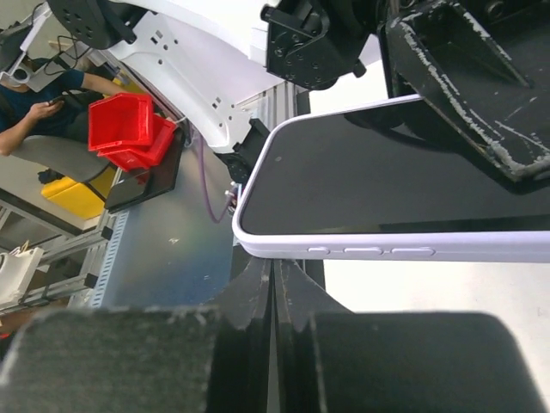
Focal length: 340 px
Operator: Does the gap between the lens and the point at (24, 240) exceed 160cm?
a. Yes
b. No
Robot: a. Yes
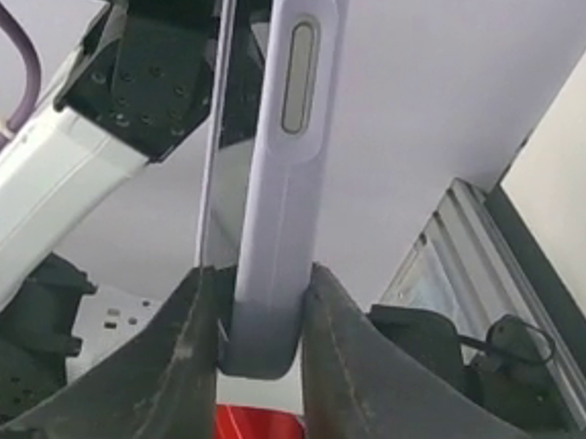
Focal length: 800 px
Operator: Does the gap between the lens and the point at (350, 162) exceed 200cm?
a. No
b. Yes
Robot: a. No
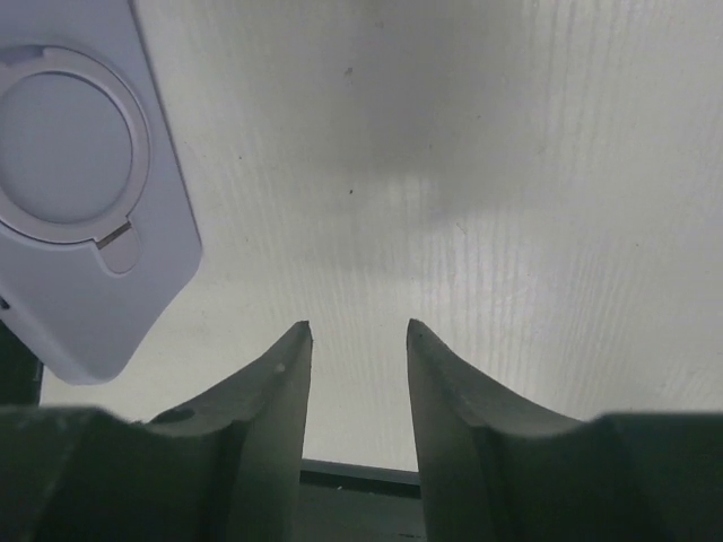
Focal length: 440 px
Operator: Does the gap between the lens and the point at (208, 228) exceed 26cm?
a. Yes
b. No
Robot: b. No
